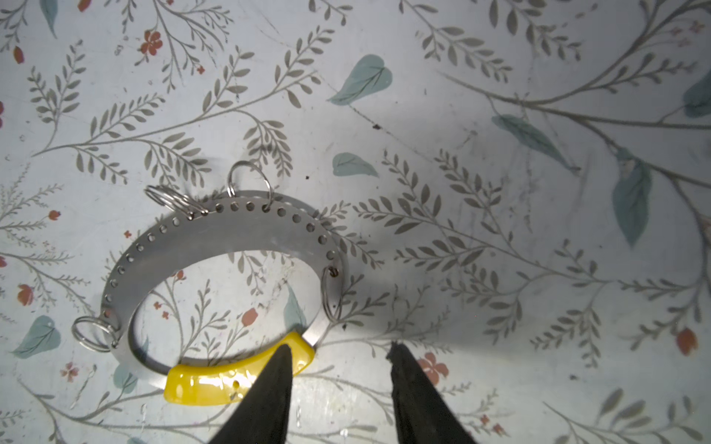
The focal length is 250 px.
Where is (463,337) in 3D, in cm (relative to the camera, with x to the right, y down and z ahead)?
(5.7, 5.4, 11.7)

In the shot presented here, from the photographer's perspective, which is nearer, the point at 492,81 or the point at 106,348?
the point at 492,81

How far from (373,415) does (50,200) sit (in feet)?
0.687

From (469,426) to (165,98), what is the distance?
0.218 meters

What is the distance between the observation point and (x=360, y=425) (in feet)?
0.402

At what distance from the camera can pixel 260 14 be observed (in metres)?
0.129

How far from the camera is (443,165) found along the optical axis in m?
0.118

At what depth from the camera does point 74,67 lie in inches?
5.54

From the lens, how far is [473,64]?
0.383 feet

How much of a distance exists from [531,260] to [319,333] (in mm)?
105

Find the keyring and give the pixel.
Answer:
(230, 230)

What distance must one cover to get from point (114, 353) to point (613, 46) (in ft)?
0.926

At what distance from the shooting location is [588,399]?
0.111 meters

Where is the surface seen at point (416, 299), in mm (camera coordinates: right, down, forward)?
(36, 37, 120)

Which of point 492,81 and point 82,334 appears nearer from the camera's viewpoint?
point 492,81

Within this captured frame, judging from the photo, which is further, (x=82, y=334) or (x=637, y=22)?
(x=82, y=334)

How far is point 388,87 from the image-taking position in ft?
0.398

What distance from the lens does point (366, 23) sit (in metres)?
0.123
